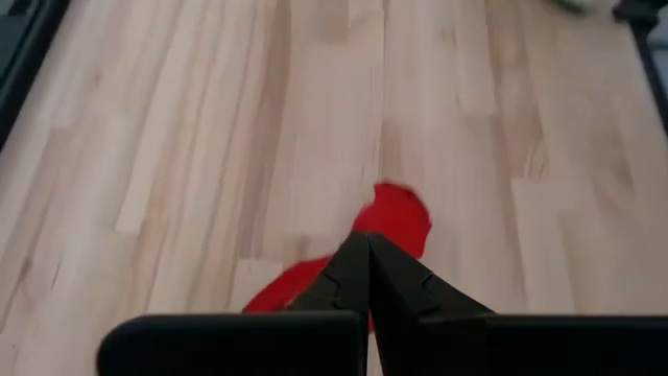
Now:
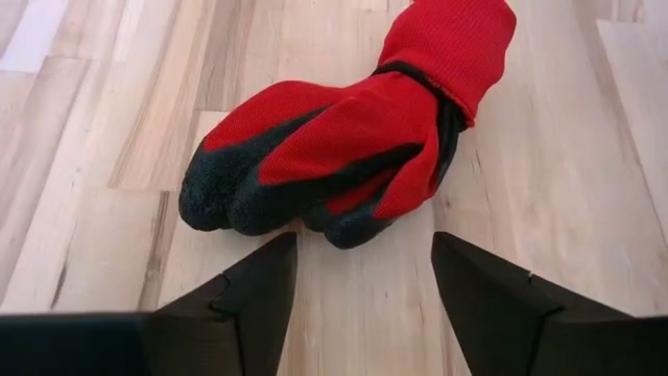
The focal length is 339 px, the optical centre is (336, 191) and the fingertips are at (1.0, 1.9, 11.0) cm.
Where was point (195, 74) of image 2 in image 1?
[233, 236]
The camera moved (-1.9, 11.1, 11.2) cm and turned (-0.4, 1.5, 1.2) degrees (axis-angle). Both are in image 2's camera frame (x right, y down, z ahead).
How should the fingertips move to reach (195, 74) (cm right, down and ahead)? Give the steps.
Same point in image 1: (233, 236)
Lens distortion: small
Corrected for the turn = (233, 236) rotated by (0.4, -1.5, -1.2) degrees = (224, 236)
Disparity in y = 236 - 74 = 162 px
Pixels from centre = 236 - 191 = 45 px
Depth = (focal length * move down - pixels from centre * move ahead) / disparity = (339 * 11.1 - 45 * 11.2) / 162 = (3762.9 - 504) / 162 = 3258.9 / 162 = 20.1 cm
Right of the camera = (x - centre x) * depth / focal length = (195 - 336) * 20.1 / 339 = -8.4 cm
Down from the camera = (y - centre y) * depth / focal length = (74 - 191) * 20.1 / 339 = -6.9 cm
Offset = (right, down, depth) - fingertips = (-8.4, -6.9, 20.1) - (1.0, 1.9, 11.0) = (-9.4, -8.8, 9.1) cm
Would the fingertips close on that exact spot? no
